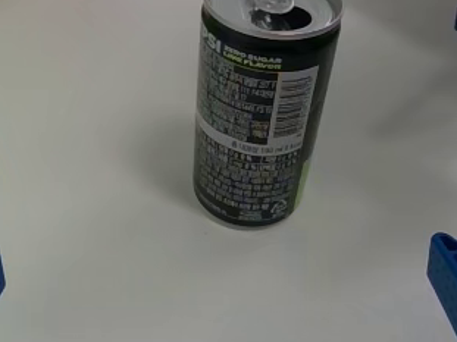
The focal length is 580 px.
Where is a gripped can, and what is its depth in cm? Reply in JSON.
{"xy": [266, 57], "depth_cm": 19.9}
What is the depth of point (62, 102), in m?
0.314
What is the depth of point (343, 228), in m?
0.259
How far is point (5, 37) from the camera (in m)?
0.359
